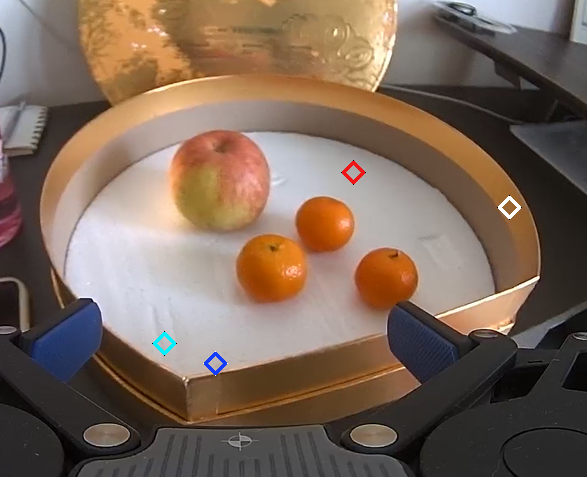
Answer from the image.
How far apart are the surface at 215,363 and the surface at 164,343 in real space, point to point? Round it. 4cm
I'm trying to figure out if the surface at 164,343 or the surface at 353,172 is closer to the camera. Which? the surface at 164,343
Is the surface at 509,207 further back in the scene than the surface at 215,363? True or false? true
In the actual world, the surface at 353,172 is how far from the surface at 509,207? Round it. 16cm
